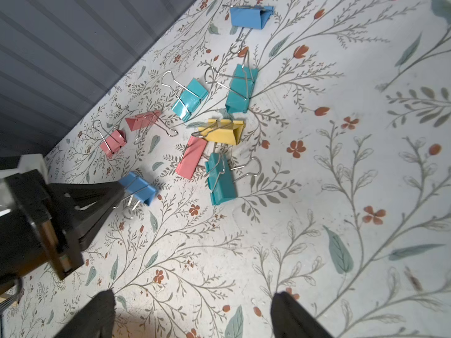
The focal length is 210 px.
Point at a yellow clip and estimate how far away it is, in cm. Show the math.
Pixel: (225, 131)
Endpoints: (198, 130), (241, 133)
Span in pixels = √((241 − 198)² + (133 − 130)²) = 43 px
Actual span ≈ 4.9 cm
Distance = focal length × actual span ÷ span in pixels = 210 × 4.9 ÷ 43 = 23.9 cm
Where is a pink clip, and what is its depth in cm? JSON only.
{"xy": [196, 144], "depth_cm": 26.9}
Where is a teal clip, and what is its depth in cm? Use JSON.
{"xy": [192, 96], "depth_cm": 29.2}
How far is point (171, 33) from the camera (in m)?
0.385
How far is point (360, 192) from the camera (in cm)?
16.8
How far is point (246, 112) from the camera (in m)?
0.249
